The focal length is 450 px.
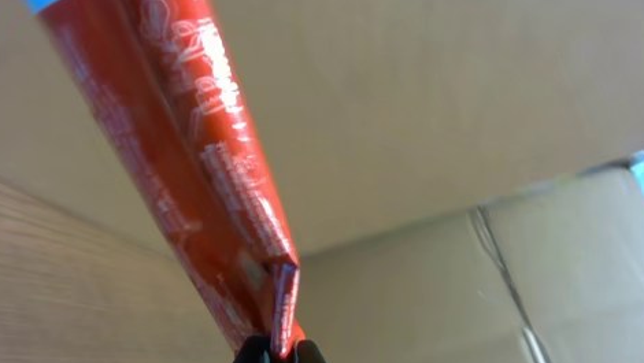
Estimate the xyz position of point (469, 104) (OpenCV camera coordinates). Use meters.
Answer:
(0.147, -0.077, 0.462)

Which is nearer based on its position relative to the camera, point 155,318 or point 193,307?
point 155,318

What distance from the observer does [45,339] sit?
0.292 meters

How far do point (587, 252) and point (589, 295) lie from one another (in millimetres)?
73

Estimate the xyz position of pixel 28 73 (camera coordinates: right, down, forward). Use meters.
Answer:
(-0.165, -0.061, 0.238)

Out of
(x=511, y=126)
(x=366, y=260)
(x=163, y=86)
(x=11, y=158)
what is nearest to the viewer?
(x=163, y=86)

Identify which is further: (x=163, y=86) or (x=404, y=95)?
(x=404, y=95)

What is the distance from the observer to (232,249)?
87mm

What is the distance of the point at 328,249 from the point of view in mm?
845

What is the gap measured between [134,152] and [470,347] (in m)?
0.808

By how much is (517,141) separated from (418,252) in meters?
0.313

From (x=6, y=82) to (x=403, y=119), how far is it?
0.336 metres

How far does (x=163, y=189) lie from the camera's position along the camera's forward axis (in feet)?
0.279

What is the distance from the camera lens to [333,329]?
0.805m

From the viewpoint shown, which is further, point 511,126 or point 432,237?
point 432,237

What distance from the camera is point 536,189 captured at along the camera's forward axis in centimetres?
82.5

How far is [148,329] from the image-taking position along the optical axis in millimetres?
425

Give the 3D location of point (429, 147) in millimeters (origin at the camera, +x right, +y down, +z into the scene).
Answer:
(122, -39, 525)

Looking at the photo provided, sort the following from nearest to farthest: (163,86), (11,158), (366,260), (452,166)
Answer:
1. (163,86)
2. (11,158)
3. (452,166)
4. (366,260)

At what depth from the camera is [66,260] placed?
1.111 ft

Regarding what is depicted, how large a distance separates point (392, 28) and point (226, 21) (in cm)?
12.2

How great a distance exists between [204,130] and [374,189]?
1.744 ft

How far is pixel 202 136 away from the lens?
0.081 m
